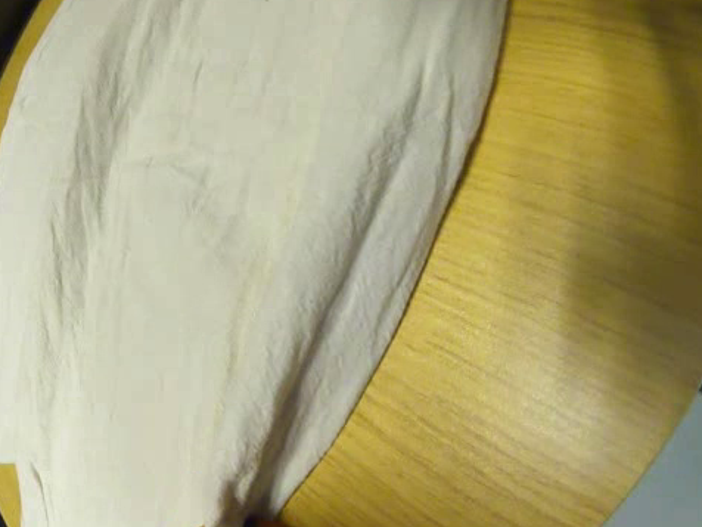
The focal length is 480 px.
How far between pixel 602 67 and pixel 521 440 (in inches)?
3.77

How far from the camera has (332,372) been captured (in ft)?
0.378

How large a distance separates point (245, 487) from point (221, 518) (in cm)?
1.2

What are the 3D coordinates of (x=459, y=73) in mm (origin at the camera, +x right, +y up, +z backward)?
(28, 53, -105)

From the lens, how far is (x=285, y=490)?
0.117 metres

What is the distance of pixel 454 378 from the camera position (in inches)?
4.00

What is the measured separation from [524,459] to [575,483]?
14mm

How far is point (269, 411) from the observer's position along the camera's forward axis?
115 mm

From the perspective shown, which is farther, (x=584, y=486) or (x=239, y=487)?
(x=239, y=487)

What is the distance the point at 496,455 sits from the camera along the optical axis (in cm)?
9.3

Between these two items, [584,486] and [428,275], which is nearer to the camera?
[584,486]

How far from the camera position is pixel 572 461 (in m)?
0.083

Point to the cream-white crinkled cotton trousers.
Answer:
[236, 188]

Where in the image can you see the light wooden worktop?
(574, 276)

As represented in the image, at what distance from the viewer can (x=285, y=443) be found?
11.6 cm

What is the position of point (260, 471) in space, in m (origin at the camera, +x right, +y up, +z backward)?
(-0.023, -0.064, -0.115)

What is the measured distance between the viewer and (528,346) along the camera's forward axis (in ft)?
0.307

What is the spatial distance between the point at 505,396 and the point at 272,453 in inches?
2.51
